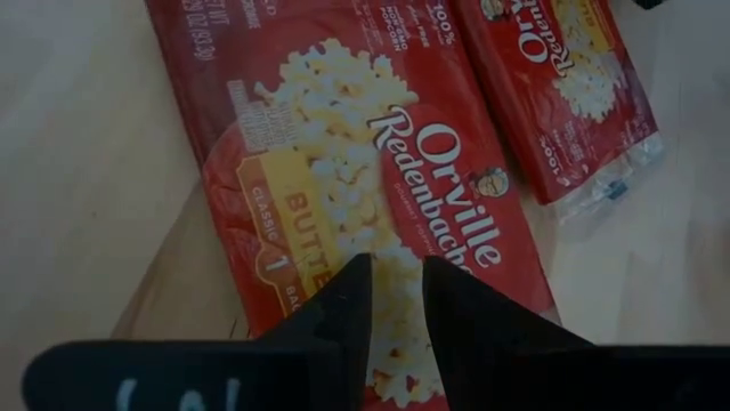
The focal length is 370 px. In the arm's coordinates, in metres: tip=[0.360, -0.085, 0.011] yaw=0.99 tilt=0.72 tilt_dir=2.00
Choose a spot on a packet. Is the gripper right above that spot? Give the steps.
Packet: pixel (376, 217)
Going straight down, the gripper lands at: (392, 274)
Gap right in the image ≈ -0.005 m
Gap up in the image ≈ 0.017 m
Image right, in the arm's axes = (cos(yaw), sin(yaw)) = (cos(0.99), sin(0.99)) = (0.549, 0.836)
Image up, in the arm's axes = (-sin(yaw), cos(yaw)) = (-0.836, 0.549)
Move = gap right × image right + gap up × image up = -0.005 × (0.549, 0.836) + 0.017 × (-0.836, 0.549) = (-0.017, 0.005) m
Goal = tip + move = (0.360, -0.085) + (-0.017, 0.005) = (0.343, -0.080) m
Distance to move = √((-0.017)² + 0.005²) = 0.018 m
Lined up (within 0.02 m)? 0.018 < 0.02, so yes
